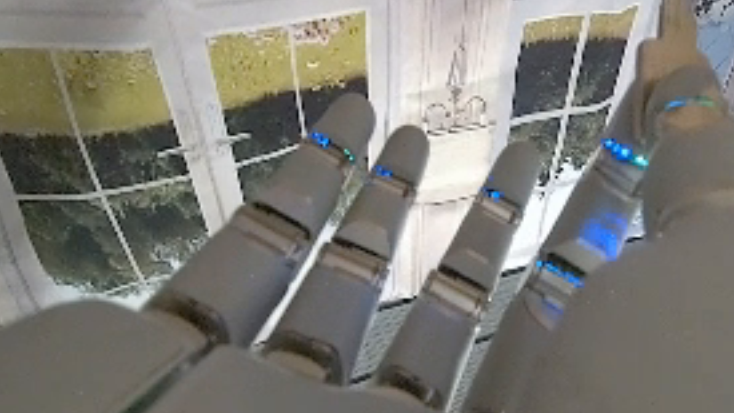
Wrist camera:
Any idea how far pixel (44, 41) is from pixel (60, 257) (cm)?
20.0 cm.
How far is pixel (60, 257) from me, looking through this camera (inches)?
25.4 in.
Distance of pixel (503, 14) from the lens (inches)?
25.5 in.
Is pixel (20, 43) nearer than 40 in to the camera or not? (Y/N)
Y.
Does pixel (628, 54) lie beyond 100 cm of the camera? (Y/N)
N.
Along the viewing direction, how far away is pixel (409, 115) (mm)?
696 mm.
